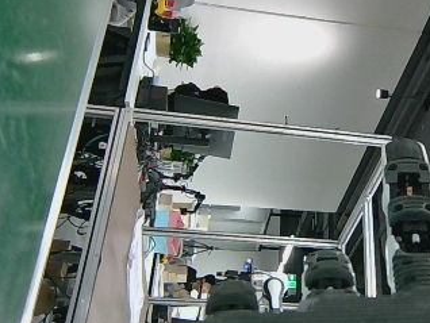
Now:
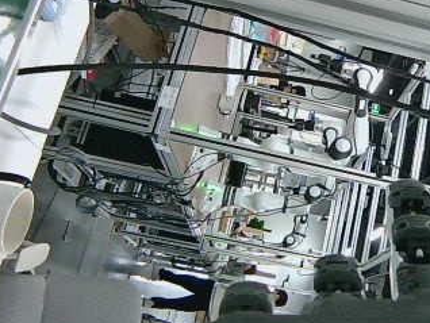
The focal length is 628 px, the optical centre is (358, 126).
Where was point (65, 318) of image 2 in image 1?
out of view
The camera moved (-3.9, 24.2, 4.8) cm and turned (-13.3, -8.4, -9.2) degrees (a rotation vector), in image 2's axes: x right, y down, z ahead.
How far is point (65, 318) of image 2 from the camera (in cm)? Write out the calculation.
Match in image 1: out of view, so can't triangulate
Estimated depth ≈ 166.9 cm
